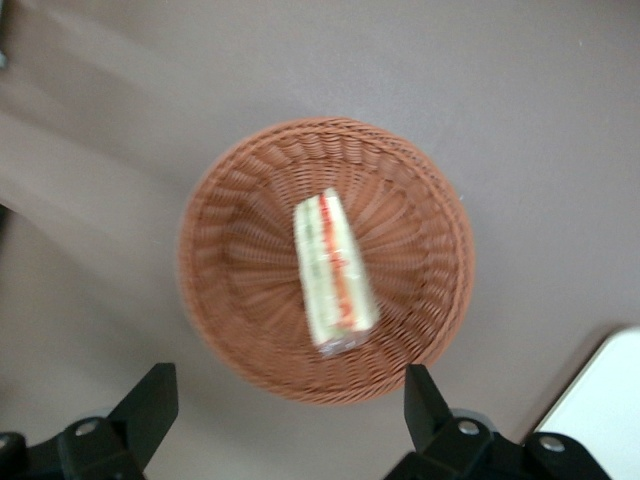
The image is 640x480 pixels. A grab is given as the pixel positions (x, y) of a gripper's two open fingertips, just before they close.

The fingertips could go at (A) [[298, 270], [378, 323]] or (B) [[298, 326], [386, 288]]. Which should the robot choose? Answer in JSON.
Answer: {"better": "B", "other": "slips"}

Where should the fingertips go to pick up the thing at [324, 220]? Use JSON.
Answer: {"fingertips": [[293, 308], [386, 286]]}

